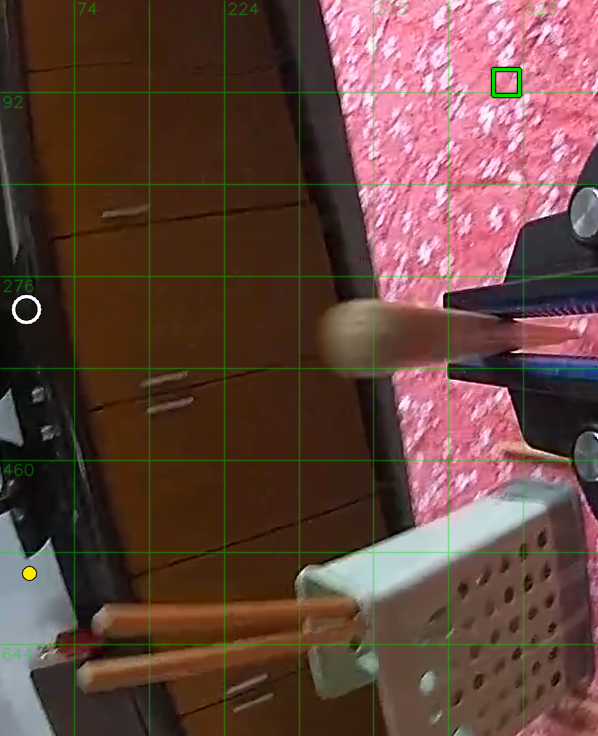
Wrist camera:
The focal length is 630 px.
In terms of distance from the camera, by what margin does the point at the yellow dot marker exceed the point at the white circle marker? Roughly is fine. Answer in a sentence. I'd say 0.3 meters.
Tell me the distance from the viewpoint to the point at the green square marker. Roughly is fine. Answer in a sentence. It's 0.3 meters away.
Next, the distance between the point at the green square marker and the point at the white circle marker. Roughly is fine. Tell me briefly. 1.4 meters
